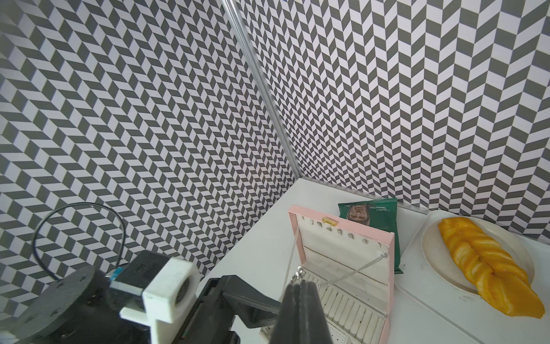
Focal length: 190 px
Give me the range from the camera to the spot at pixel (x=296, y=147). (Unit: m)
0.848 metres
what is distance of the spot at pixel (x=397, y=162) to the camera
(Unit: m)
0.557 metres
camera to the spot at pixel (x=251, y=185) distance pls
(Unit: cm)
84.4 centimetres
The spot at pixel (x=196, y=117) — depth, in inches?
24.8 inches
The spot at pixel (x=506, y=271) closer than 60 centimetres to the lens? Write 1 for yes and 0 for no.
1
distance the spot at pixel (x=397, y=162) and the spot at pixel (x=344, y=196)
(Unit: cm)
24.2 centimetres
